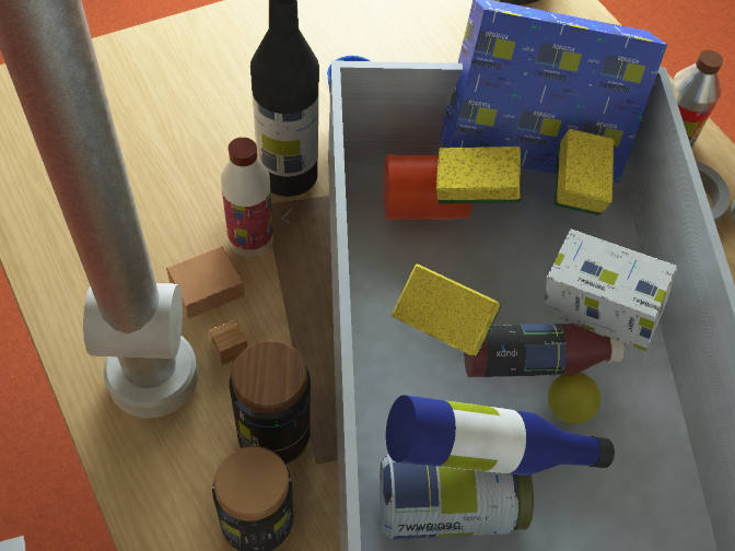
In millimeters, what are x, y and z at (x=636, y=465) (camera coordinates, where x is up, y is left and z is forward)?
(-206, -291, 958)

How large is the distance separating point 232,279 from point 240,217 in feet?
0.24

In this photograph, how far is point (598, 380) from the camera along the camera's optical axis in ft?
3.32

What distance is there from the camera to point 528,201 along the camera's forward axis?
114.8 cm

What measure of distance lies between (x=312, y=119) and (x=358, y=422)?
0.35m

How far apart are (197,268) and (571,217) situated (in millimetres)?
472

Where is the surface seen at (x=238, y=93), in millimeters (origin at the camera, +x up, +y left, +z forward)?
(247, 174, 1224)

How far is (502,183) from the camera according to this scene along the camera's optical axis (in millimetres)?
991

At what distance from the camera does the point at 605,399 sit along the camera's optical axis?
1.00 m

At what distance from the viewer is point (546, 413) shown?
38.81 inches

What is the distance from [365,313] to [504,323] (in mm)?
163

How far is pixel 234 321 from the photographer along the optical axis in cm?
99.5

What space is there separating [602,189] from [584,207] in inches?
1.14

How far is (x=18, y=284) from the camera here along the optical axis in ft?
3.42

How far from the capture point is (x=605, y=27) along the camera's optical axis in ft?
3.36

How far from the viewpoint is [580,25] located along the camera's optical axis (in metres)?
1.00

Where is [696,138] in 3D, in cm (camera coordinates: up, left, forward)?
(18.4, -44.1, 118.3)
